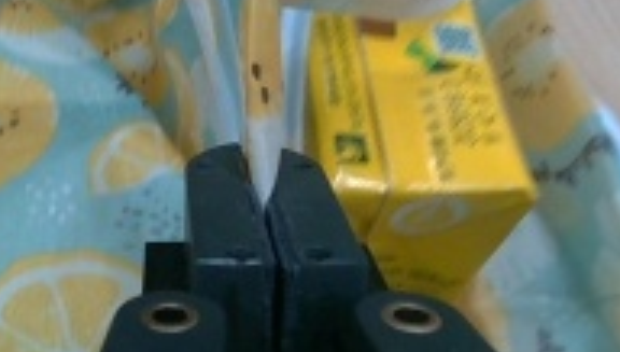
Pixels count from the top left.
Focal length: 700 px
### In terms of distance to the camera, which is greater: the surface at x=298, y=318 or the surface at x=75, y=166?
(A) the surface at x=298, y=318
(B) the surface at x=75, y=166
(B)

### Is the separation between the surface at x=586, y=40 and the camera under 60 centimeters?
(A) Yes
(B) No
(A)

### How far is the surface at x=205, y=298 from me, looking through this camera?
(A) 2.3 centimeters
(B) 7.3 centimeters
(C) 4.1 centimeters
(B)

